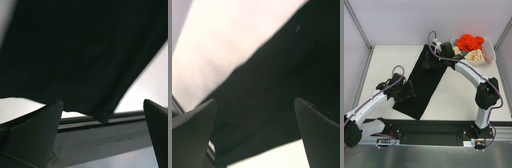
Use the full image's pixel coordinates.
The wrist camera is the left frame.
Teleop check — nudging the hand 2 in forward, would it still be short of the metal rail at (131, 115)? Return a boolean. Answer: True
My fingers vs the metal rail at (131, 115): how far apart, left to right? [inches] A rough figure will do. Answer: 3 right
